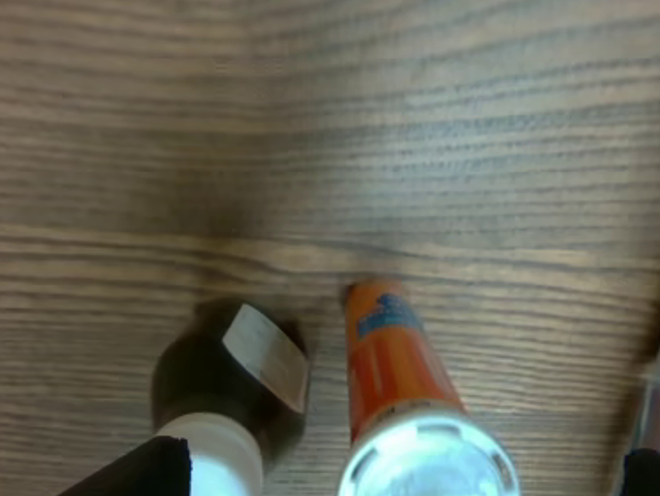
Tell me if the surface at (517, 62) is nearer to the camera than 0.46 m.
yes

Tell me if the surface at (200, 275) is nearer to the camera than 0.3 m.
yes

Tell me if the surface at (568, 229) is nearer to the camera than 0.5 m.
yes

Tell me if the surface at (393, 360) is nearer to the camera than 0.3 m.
yes

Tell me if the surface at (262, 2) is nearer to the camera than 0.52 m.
yes

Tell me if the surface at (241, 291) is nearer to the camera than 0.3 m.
yes

